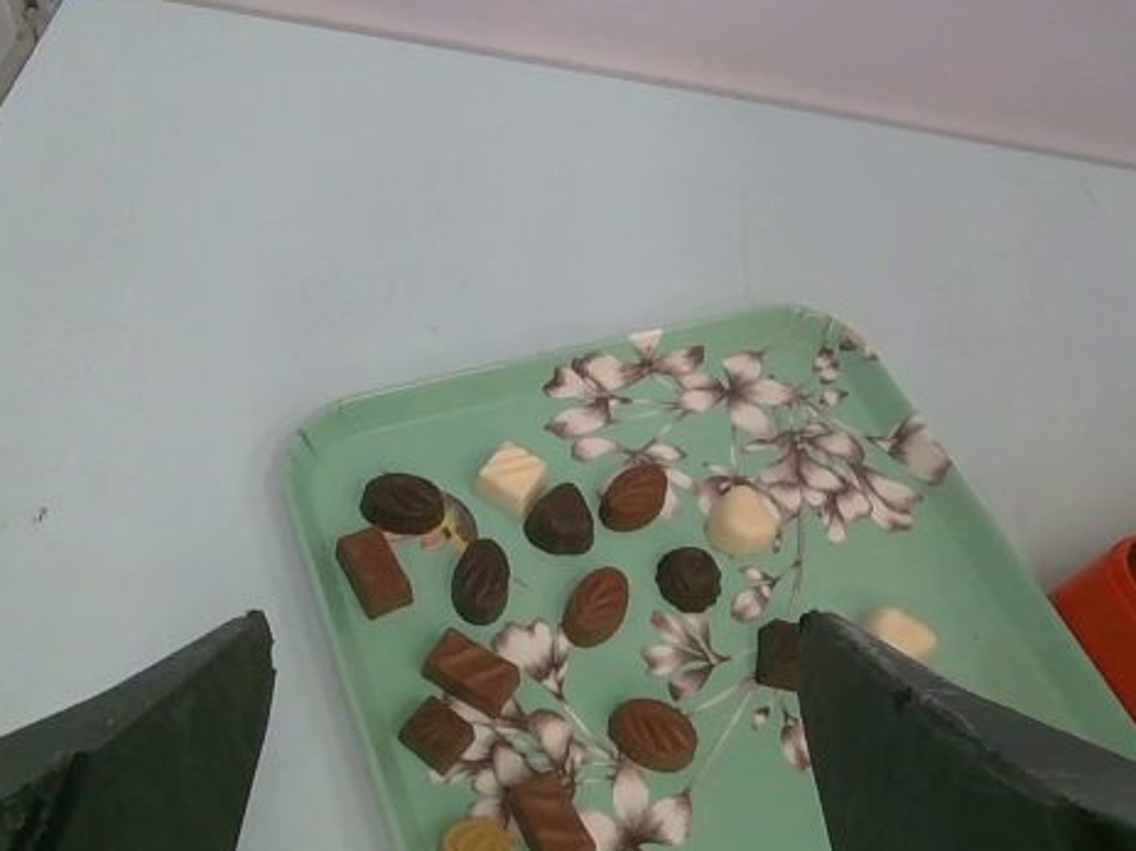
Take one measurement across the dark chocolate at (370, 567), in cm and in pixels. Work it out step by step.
Real size ≈ 3.7 cm
Edge pixels: (352, 532), (394, 610)
Apparent size = √((394 - 352)² + (610 - 532)²) = 89 px
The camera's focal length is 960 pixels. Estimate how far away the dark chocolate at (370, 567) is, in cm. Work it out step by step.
Distance = focal length · real size / apparent size = 960 · 3.7 / 89 = 39.9 cm
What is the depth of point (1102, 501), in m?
0.492
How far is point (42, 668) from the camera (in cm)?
36.3
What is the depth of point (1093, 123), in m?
0.654
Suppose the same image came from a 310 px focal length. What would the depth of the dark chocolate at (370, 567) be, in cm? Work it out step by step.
Distance = focal length · real size / apparent size = 310 · 3.7 / 89 = 12.9 cm
